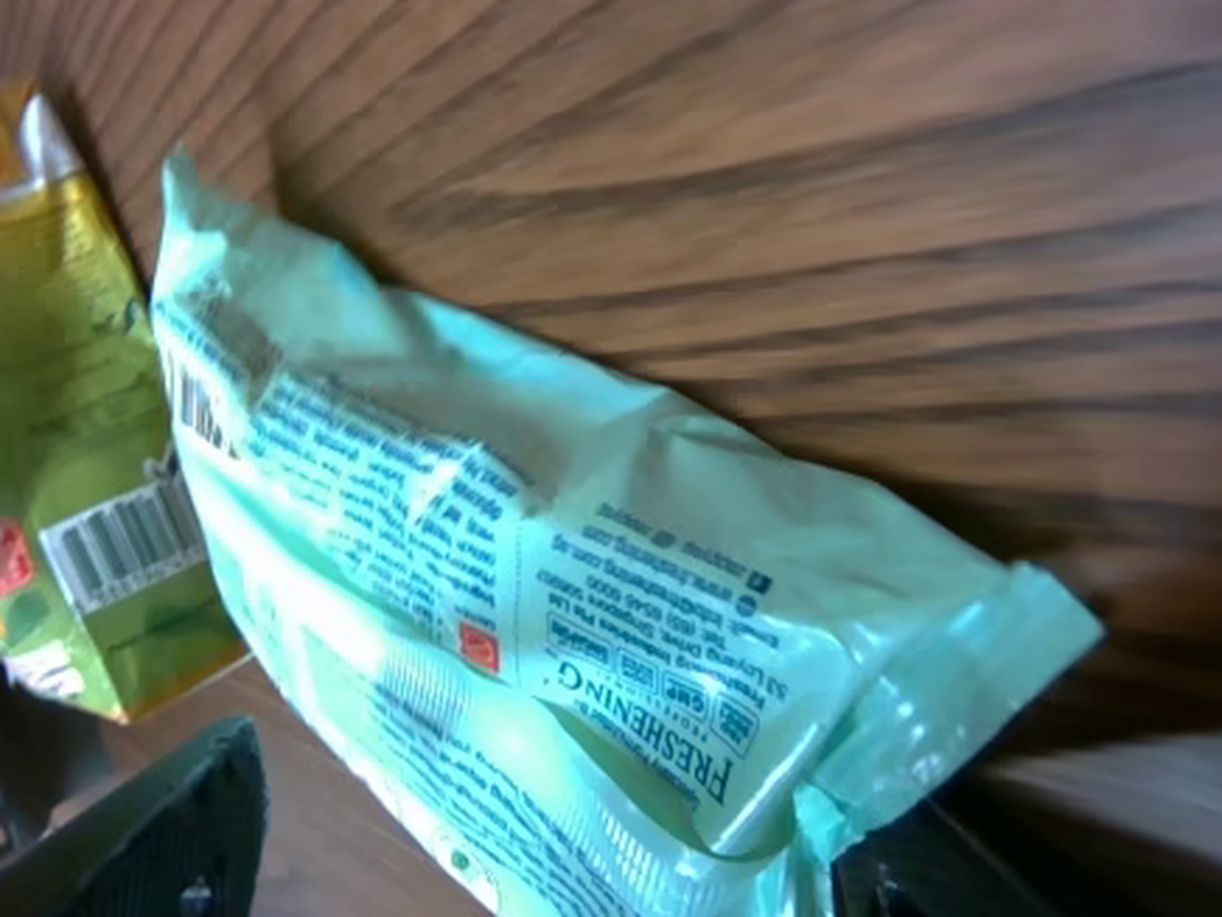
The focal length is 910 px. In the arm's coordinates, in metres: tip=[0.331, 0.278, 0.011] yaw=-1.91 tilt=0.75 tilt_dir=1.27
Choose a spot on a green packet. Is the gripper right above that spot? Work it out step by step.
Green packet: at (648, 657)
Spot straight below the gripper: (554, 761)
Offset right in the picture ≈ 0.007 m
Offset up in the picture ≈ 0.015 m
Picture right, in the arm's axes = (cos(yaw), sin(yaw)) = (cos(-1.91), sin(-1.91)) = (-0.333, -0.943)
Picture up, in the arm's axes = (-sin(yaw), cos(yaw)) = (0.943, -0.333)
Move = offset right × picture right + offset up × picture up = 0.007 × (-0.333, -0.943) + 0.015 × (0.943, -0.333) = (0.012, -0.012) m
Goal = tip + move = (0.331, 0.278) + (0.012, -0.012) = (0.343, 0.266) m
Distance to move = √(0.012² + (-0.012)²) = 0.017 m
Lined up (within 0.02 m)? 0.017 < 0.02, so yes
